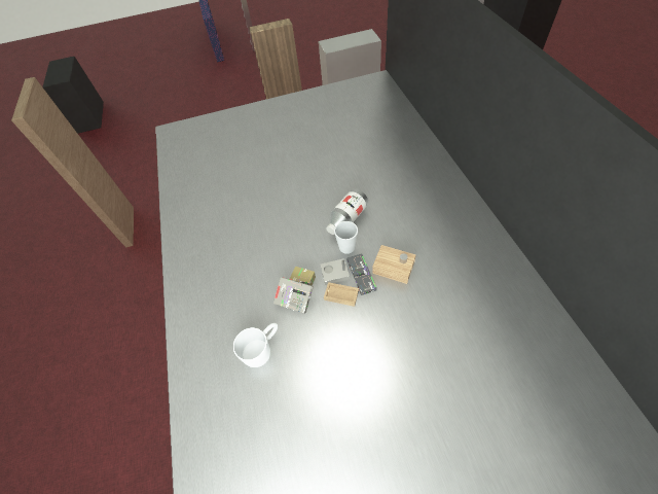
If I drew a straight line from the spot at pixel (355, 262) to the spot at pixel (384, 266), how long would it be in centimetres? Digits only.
8
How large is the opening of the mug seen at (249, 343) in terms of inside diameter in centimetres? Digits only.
8
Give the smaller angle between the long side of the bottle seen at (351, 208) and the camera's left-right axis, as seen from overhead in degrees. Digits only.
54
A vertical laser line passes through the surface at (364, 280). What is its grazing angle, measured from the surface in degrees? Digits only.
90
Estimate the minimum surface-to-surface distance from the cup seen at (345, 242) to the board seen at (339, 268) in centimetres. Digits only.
3
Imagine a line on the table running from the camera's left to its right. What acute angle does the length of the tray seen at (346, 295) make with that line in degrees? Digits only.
15
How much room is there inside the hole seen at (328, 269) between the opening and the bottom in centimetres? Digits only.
1
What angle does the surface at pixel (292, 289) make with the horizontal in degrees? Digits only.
30
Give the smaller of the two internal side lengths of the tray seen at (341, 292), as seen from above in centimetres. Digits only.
4
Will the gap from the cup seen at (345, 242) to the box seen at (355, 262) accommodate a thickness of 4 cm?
no
